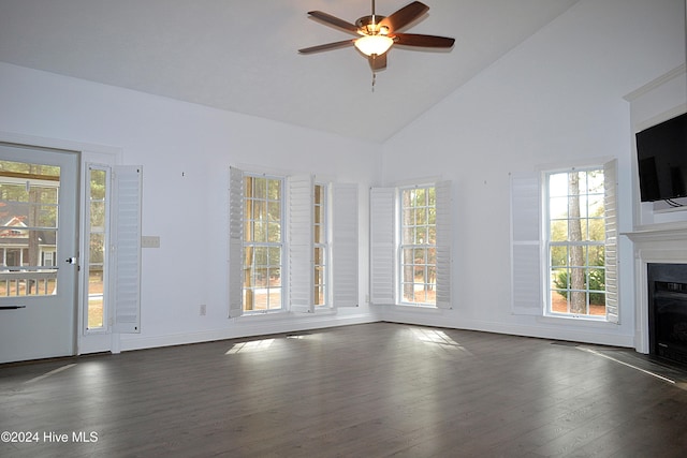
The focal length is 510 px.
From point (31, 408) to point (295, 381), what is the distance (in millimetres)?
1882

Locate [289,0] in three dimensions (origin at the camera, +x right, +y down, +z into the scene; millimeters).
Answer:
(-533, -2249, 5020)

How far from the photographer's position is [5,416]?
10.8 feet

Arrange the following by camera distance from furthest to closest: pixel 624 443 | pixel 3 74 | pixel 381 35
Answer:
1. pixel 3 74
2. pixel 381 35
3. pixel 624 443

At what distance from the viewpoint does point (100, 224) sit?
5484 mm

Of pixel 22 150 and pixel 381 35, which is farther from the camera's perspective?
pixel 22 150

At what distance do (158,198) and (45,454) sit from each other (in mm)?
3557

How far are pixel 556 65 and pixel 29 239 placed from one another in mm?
6404

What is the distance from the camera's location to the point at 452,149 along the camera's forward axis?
7.45 m

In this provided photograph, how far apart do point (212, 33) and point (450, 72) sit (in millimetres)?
3339

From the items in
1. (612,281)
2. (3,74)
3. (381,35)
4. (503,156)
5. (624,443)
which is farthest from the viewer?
(503,156)

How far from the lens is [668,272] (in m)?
5.10

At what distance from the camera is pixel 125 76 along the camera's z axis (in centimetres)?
545

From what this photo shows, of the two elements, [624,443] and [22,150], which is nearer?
[624,443]

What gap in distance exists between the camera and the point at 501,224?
690 cm

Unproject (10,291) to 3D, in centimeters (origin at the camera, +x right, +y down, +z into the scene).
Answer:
(-321, 60, 492)

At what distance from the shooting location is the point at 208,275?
20.3 ft

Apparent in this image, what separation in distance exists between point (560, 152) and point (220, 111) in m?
4.32

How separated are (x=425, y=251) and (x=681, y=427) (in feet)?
15.6

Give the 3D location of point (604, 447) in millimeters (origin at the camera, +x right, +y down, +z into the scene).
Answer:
(1401, 1173, 2734)

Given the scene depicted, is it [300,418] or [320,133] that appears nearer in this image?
[300,418]

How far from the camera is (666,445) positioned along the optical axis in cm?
277

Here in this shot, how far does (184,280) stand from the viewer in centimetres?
599
